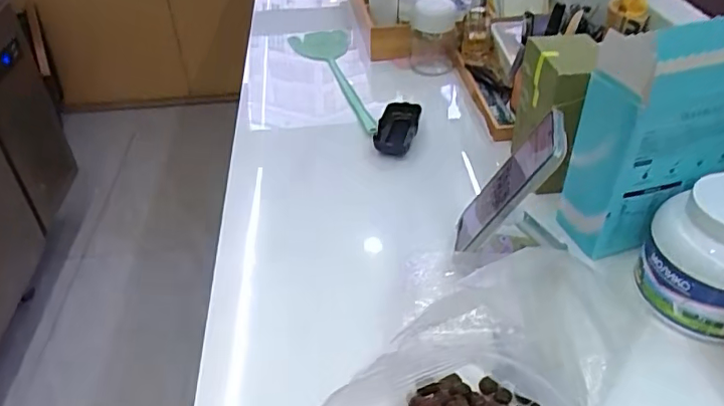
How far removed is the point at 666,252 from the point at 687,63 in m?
0.168

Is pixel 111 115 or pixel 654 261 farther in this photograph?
pixel 111 115

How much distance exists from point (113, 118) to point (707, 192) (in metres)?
2.112

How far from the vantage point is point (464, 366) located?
47.9cm

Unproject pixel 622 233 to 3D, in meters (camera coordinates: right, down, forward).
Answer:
(0.269, 0.032, 0.592)

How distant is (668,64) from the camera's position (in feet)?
1.566

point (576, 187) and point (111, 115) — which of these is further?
point (111, 115)

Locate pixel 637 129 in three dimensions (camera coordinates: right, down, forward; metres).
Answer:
(0.244, -0.065, 0.508)

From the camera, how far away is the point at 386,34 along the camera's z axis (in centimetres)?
93.4

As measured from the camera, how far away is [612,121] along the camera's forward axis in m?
0.535

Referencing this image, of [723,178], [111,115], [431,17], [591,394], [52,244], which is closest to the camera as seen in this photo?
[591,394]

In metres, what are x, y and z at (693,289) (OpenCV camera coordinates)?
(0.292, 0.077, 0.506)

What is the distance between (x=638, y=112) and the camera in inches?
19.57

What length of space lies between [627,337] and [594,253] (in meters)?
0.104

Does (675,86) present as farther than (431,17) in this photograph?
No

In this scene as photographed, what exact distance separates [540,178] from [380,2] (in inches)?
25.49

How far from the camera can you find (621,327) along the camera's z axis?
1.742ft

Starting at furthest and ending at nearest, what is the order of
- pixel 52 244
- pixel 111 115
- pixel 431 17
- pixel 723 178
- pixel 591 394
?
pixel 111 115
pixel 52 244
pixel 431 17
pixel 723 178
pixel 591 394

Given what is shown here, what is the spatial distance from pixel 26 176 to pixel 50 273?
1.190ft

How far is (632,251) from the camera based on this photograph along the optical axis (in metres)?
0.608

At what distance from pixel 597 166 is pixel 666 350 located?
0.596 feet

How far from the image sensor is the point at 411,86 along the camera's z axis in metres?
1.009

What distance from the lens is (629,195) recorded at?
559 millimetres
